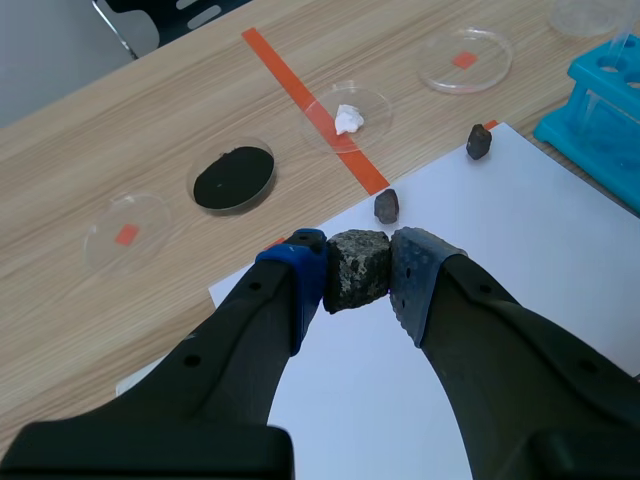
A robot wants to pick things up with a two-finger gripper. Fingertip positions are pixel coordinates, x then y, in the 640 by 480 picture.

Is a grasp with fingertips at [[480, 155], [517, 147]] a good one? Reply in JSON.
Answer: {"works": false, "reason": "finger_hits_object"}

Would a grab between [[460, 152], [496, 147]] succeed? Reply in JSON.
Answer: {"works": true}

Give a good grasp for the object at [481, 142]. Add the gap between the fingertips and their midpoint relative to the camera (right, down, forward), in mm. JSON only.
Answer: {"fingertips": [[453, 151], [500, 141]], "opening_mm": 40, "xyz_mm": [132, -86, 335]}

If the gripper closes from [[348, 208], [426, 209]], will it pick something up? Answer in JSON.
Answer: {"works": true}

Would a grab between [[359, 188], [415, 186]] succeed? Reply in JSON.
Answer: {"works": false, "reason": "misses"}

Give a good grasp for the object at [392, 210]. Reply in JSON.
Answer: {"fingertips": [[361, 211], [411, 209]]}

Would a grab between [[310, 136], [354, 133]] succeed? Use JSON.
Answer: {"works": false, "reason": "slips"}

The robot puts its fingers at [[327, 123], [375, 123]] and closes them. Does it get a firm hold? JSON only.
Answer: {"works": true}

